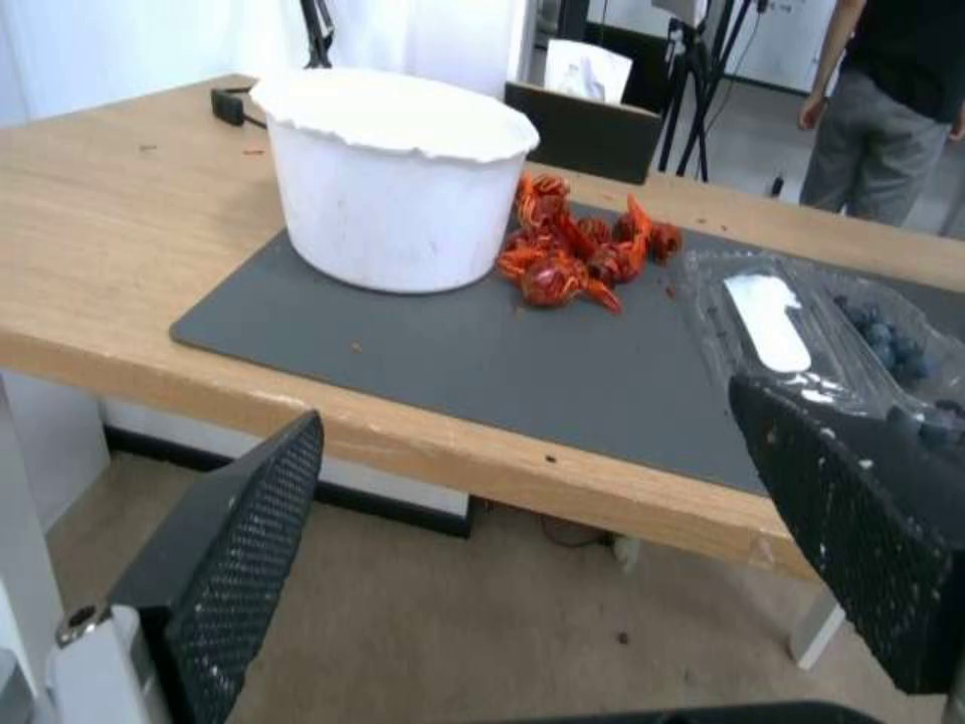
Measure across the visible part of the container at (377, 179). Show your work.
Real span ≈ 17.7 cm
Edge pixels: (274, 160), (510, 205)
Span in pixels = sqrt((510 - 274)^2 + (205 - 160)^2) = 240 px
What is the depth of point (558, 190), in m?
0.557
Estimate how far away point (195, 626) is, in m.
0.068
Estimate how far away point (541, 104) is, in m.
0.703
